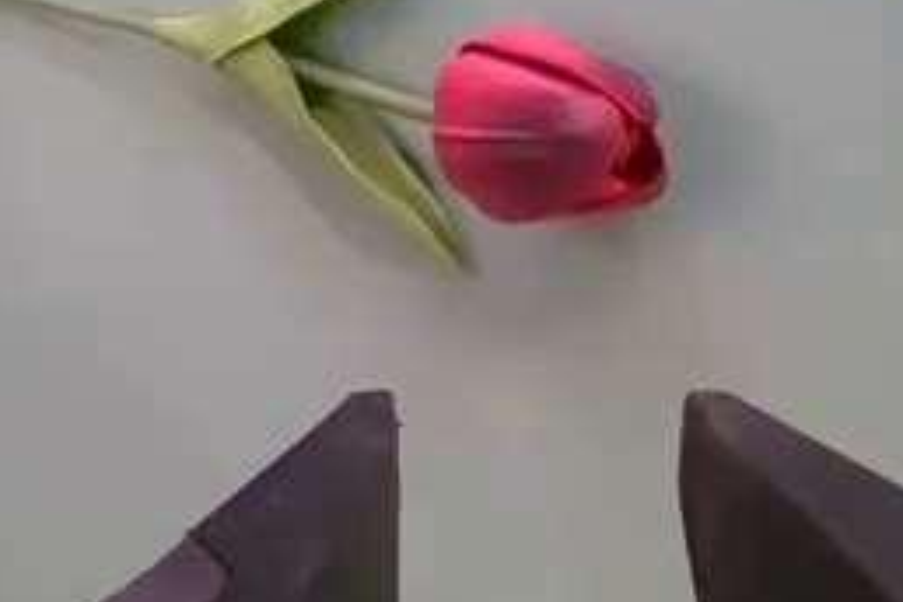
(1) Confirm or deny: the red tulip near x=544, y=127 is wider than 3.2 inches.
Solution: no
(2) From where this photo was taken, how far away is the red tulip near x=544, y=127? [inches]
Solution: 7.4 inches or so.
